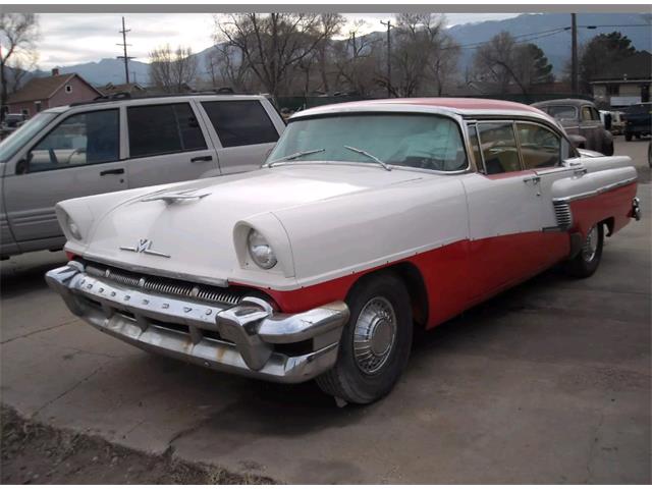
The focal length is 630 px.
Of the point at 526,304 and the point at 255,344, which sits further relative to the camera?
the point at 526,304

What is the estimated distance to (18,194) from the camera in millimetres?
6133

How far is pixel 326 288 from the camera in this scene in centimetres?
298

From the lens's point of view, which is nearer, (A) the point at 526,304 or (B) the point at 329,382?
(B) the point at 329,382

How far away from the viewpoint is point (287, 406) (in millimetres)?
3496

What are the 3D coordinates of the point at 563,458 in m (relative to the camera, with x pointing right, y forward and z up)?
(1.07, 2.85, -0.96)

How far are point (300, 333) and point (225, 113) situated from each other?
17.0ft

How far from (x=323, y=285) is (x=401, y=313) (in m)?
0.72

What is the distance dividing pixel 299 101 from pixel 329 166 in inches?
1160

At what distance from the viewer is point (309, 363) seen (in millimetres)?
2898

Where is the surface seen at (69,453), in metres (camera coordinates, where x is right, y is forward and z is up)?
(-1.26, 3.12, -1.03)

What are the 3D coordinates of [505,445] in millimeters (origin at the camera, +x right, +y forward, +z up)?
(844, 2975, -945)

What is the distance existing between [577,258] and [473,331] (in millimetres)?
1778

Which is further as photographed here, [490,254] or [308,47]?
[308,47]

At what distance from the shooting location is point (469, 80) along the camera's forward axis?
50781mm

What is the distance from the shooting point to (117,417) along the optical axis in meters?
3.45

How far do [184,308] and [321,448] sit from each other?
0.95 meters

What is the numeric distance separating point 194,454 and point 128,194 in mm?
1877

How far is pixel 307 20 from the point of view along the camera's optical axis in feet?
112

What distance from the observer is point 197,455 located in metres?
2.99

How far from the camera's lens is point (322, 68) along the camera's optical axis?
4350cm

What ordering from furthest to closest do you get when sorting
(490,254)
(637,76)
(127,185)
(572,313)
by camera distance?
(637,76)
(127,185)
(572,313)
(490,254)

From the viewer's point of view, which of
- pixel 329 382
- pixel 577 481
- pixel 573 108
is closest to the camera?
pixel 577 481
